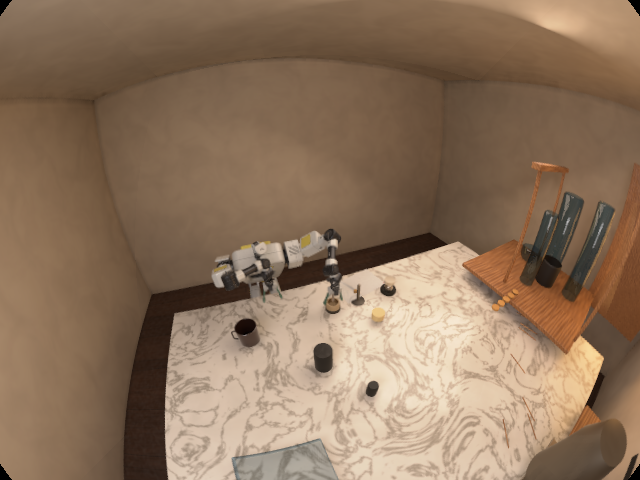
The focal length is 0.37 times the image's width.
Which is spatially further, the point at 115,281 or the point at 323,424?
the point at 115,281

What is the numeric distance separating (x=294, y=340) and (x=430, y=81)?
4.079m

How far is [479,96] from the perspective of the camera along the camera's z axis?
2.496 meters

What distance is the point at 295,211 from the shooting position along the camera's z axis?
325.1cm

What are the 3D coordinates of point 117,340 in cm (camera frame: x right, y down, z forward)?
(-223.7, 111.0, 174.7)

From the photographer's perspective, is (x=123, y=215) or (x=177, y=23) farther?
(x=123, y=215)

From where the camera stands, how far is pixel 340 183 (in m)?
3.286

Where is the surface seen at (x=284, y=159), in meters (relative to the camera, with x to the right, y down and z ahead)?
(-0.453, -1.026, 2.860)

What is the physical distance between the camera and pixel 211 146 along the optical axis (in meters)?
2.462

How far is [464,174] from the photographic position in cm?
327.8

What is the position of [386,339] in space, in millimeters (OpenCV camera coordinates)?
(469, 701, 1514)

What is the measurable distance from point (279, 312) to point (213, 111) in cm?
232.5

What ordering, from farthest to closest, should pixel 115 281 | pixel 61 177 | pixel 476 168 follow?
1. pixel 476 168
2. pixel 115 281
3. pixel 61 177

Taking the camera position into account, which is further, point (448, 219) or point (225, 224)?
point (448, 219)

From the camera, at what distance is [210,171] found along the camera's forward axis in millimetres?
2596

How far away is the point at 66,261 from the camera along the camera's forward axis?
47.86 inches

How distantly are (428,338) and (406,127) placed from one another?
3.055 m

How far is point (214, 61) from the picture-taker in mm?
1892

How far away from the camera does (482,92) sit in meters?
2.416

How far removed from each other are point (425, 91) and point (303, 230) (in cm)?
299.8

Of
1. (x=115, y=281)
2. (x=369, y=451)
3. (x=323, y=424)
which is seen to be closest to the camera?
(x=369, y=451)

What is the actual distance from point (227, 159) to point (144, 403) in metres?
2.940

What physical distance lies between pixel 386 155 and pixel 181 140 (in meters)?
2.848
